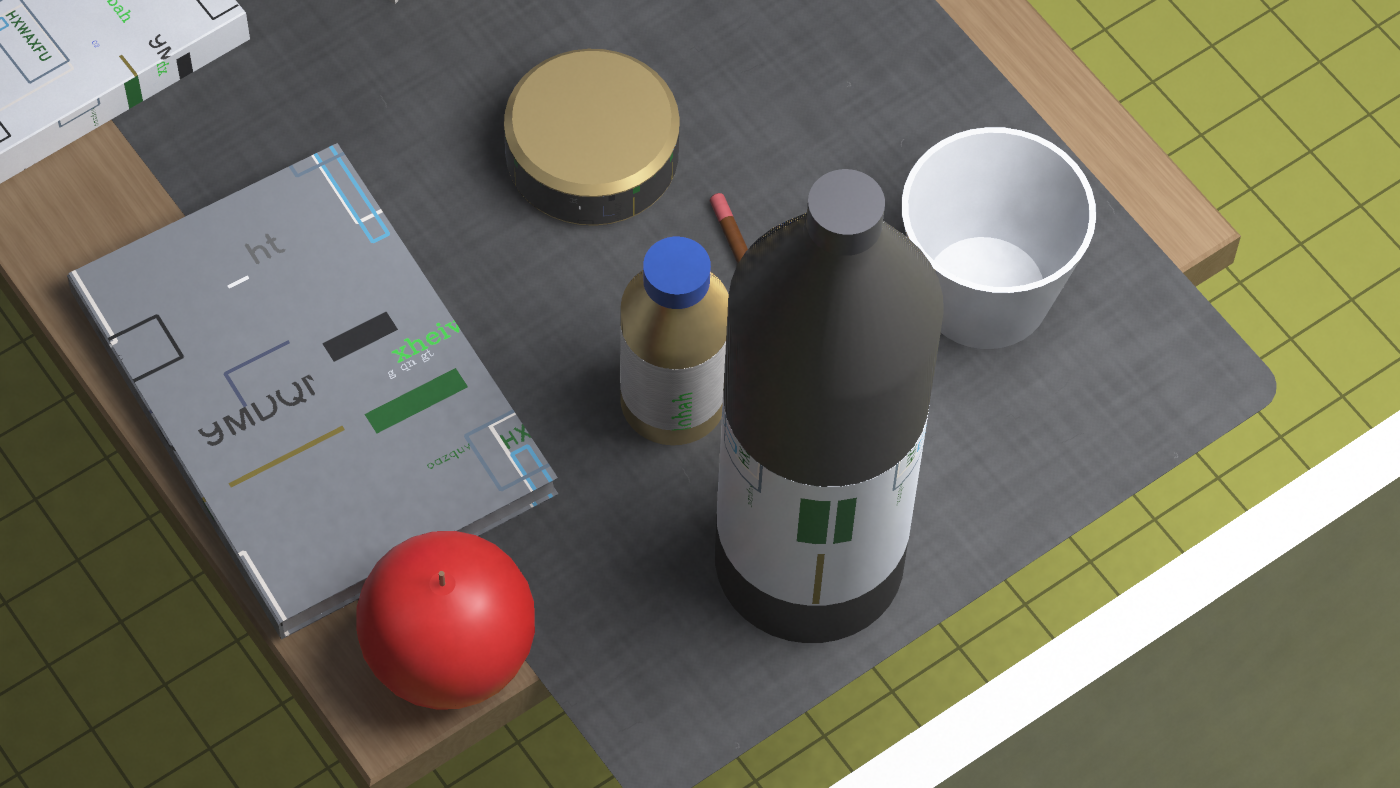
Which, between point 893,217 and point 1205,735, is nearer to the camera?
point 1205,735

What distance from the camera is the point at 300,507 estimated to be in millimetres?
1691

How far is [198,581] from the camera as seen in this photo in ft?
8.121

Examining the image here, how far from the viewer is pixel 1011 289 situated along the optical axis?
1.687 m

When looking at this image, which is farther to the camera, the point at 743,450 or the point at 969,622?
the point at 969,622

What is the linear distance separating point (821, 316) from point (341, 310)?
35.8 centimetres

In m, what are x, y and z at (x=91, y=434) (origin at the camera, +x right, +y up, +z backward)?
(-0.418, -0.028, -2.528)

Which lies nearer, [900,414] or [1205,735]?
[1205,735]

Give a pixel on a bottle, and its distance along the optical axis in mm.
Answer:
(673, 344), 1652 mm

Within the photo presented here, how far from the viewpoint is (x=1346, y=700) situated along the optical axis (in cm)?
150.1

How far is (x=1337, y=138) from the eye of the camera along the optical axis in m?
2.666

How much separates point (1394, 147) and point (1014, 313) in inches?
40.27

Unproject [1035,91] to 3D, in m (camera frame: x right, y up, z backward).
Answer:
(0.167, 0.151, -1.832)

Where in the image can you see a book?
[309, 385]

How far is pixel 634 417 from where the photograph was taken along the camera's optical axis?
67.84 inches

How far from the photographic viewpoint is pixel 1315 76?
269.2 cm

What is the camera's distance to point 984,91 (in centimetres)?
183.0

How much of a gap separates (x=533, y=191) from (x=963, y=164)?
0.208 m

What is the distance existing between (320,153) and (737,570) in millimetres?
310
